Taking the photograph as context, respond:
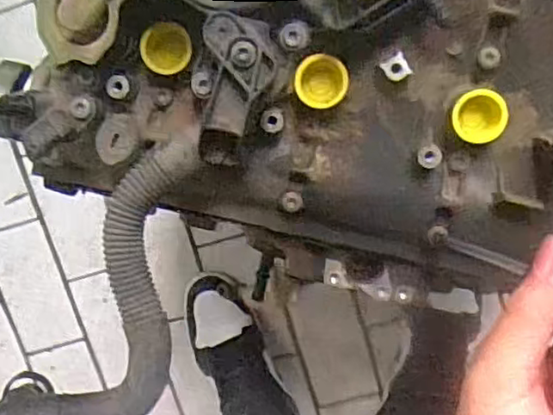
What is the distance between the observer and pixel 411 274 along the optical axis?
0.420m

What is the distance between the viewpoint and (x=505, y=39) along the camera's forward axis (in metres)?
0.368

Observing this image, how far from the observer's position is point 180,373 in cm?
102.6

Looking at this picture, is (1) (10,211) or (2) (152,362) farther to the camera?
(1) (10,211)

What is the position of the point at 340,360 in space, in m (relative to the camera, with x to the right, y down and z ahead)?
(0.096, 0.231, 0.979)

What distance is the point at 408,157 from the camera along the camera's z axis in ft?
1.238

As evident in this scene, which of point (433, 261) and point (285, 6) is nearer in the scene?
point (285, 6)

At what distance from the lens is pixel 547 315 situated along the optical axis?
0.841ft

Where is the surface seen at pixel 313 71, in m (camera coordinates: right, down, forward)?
(0.020, -0.075, 0.360)

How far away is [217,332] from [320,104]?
636mm

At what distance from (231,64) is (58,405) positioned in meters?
0.208

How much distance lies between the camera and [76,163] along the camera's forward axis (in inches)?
15.84

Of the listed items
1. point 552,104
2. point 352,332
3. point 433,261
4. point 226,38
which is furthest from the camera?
point 352,332

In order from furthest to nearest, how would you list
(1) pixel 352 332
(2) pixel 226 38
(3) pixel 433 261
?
(1) pixel 352 332
(3) pixel 433 261
(2) pixel 226 38

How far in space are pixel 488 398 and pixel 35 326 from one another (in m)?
0.895

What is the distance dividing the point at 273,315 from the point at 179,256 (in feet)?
0.579

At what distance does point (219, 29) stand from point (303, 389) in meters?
0.782

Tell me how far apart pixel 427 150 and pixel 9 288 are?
82.8cm

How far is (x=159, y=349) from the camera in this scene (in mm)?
348

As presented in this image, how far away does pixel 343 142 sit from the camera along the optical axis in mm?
377

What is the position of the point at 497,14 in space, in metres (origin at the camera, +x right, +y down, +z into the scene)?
(0.120, -0.105, 0.361)

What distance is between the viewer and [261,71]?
321 mm

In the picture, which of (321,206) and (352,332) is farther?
(352,332)
